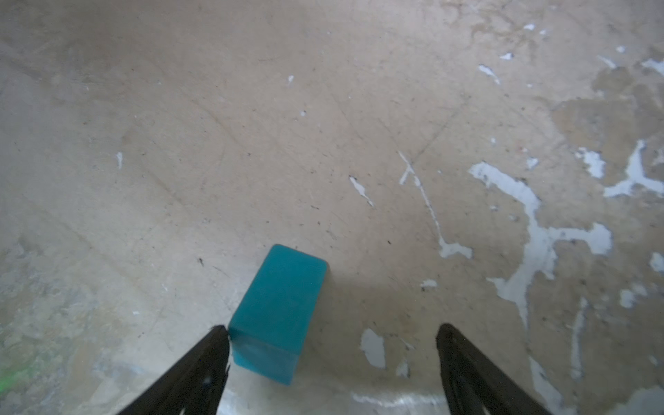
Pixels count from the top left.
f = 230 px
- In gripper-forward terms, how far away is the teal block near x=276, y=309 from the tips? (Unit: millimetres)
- 6 mm in the pointing direction.
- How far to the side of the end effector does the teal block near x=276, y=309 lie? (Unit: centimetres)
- 2.1 cm left, roughly.
